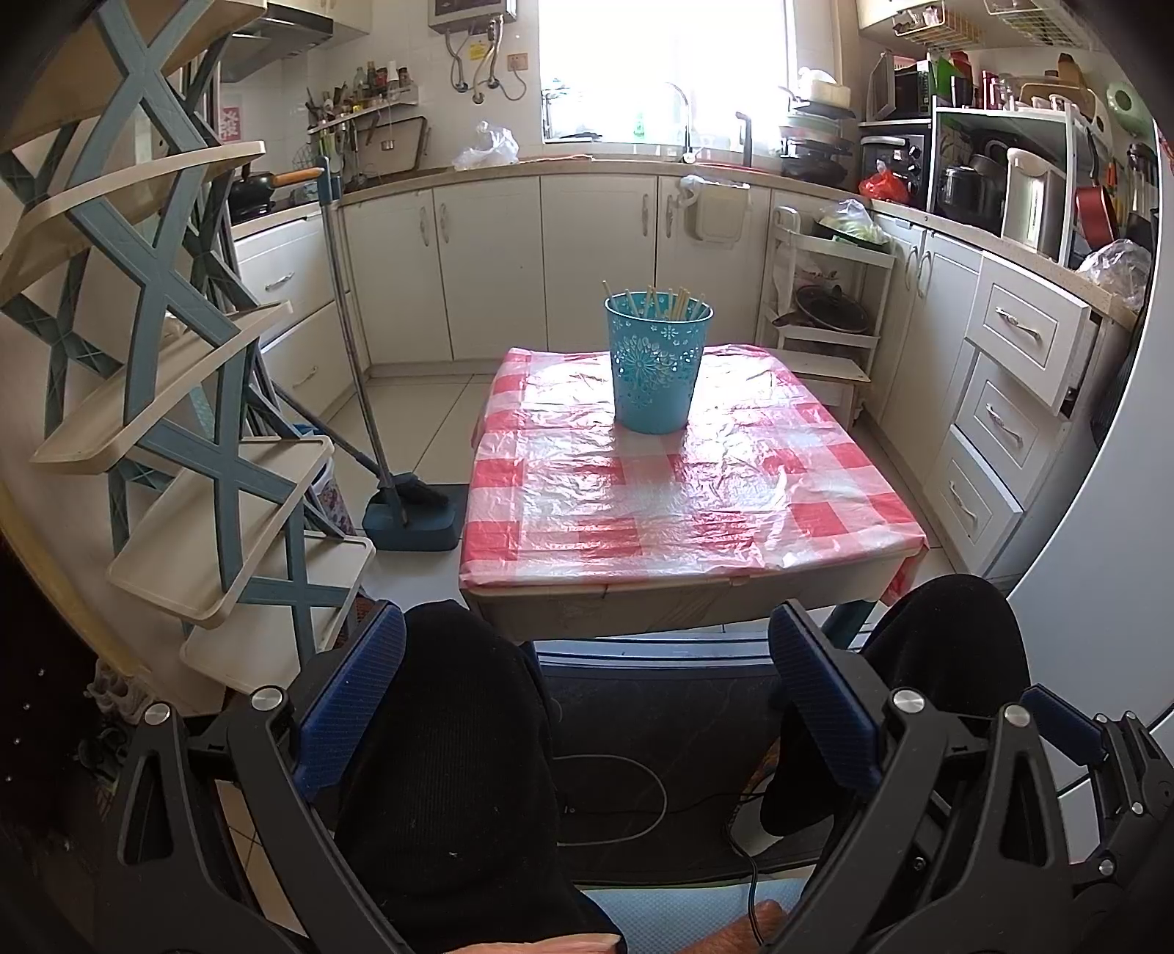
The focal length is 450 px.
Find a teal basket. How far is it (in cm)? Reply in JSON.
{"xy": [654, 356], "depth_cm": 51.3}
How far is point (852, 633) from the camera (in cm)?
50.4
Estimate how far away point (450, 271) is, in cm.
143.0
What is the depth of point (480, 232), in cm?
133.6
